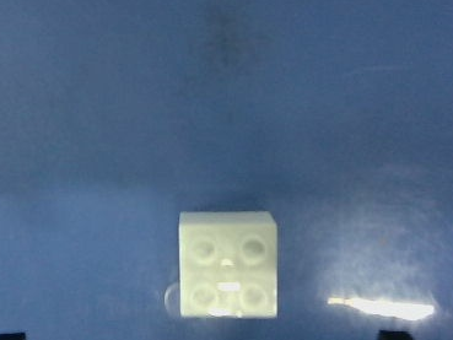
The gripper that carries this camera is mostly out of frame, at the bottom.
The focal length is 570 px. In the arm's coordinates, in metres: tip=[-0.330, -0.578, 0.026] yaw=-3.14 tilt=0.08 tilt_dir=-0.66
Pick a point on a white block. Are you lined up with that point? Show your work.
White block: pixel (226, 248)
Spot straight below the gripper: (204, 310)
Offset right in the picture ≈ 0.008 m
Offset up in the picture ≈ 0.020 m
Picture right, in the arm's axes = (cos(yaw), sin(yaw)) = (cos(-3.14), sin(-3.14)) = (-1.000, -0.002)
Picture up, in the arm's axes = (-sin(yaw), cos(yaw)) = (0.002, -1.000)
Move = offset right × picture right + offset up × picture up = 0.008 × (-1.000, -0.002) + 0.020 × (0.002, -1.000) = (-0.008, -0.020) m
New position = tip + move = (-0.330, -0.578) + (-0.008, -0.020) = (-0.338, -0.598) m
Distance to move = √((-0.008)² + (-0.020)²) = 0.022 m
Lined up (within 0.02 m)? 0.022 ≥ 0.02, so no
